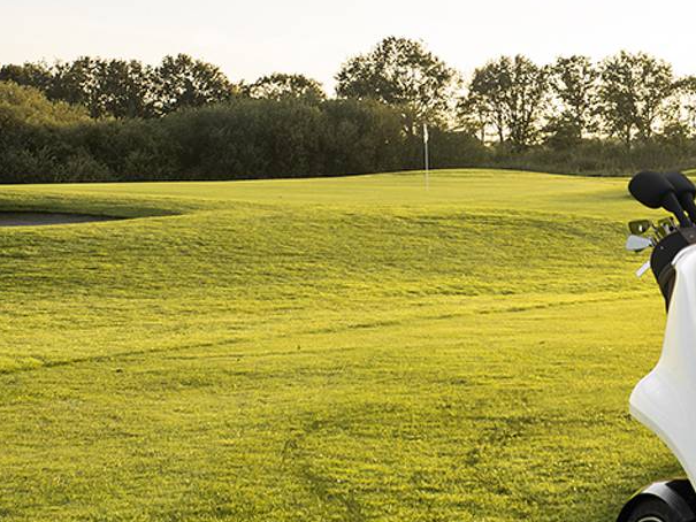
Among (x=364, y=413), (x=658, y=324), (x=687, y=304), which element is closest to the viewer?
(x=687, y=304)

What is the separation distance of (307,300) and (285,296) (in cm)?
56

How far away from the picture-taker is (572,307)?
78.2ft

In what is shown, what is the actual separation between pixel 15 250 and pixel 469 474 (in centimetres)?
2068

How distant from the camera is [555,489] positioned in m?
9.87

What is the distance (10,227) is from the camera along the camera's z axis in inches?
1317

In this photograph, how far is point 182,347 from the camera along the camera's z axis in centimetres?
1928

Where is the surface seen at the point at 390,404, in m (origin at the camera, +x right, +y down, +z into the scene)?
(0.39, 1.26, 13.77)

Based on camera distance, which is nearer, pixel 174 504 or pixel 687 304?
pixel 687 304

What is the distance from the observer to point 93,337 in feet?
68.0

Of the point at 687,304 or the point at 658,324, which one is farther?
the point at 658,324

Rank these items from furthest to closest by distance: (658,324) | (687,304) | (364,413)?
1. (658,324)
2. (364,413)
3. (687,304)

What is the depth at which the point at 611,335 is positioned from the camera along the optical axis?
18.7 metres

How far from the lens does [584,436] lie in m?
11.7

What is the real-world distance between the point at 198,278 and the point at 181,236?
4.08 m

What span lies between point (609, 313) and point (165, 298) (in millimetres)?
7615

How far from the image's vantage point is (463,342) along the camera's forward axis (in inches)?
737

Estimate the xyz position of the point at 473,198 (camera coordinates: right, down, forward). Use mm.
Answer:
(3591, -1791, 44336)

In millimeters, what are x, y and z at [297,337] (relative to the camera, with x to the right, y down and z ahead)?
(-622, 988, 20391)

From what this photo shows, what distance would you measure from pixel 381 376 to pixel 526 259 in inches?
657

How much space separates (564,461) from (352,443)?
6.09 feet

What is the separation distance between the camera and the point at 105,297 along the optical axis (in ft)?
84.7
